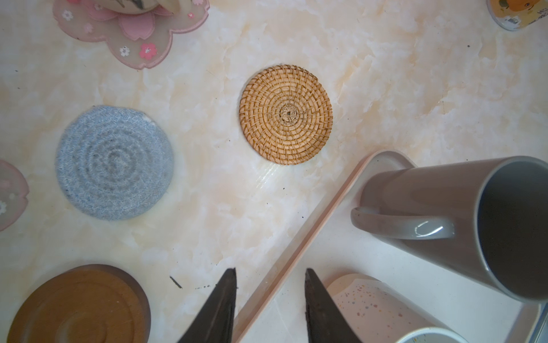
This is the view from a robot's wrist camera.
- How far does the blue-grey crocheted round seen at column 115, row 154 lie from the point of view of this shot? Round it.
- 19 cm
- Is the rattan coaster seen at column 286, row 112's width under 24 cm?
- yes
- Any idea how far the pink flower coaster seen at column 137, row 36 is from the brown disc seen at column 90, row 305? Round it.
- 25 cm
